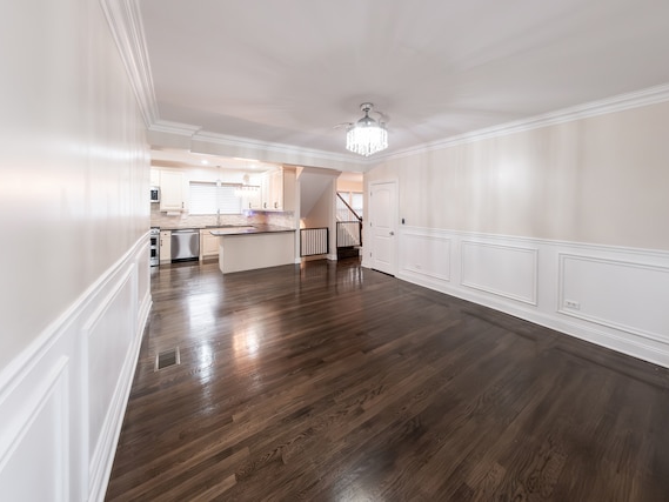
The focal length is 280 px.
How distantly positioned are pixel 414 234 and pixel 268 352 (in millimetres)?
3557

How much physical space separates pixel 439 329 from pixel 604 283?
5.93 ft

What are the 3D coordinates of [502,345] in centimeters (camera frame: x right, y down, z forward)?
(178, 99, 293)

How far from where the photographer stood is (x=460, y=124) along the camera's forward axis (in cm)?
371

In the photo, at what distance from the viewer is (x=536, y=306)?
11.5 ft

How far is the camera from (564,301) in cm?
325

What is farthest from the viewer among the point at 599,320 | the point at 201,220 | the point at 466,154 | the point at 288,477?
the point at 201,220

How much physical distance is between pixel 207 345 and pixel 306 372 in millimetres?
1164

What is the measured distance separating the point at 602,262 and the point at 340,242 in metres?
5.75

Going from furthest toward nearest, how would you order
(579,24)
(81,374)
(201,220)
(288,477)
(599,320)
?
(201,220) > (599,320) > (579,24) > (288,477) > (81,374)

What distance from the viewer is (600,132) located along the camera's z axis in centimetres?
292

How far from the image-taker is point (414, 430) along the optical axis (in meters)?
1.81

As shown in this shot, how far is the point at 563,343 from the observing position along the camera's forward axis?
297 cm

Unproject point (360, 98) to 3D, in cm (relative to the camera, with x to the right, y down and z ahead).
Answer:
(28, -161, 296)

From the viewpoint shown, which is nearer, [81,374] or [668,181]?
[81,374]

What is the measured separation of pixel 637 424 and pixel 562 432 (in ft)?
1.89

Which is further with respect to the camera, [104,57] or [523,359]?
[523,359]

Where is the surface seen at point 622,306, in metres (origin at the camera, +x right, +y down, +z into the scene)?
(2.98, 0.57, 2.82)

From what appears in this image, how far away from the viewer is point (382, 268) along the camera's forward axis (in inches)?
241

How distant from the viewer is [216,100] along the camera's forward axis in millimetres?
3126

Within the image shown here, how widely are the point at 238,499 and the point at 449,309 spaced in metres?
3.31

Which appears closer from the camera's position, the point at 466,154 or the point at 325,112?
the point at 325,112

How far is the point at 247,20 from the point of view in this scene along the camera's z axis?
72.6 inches
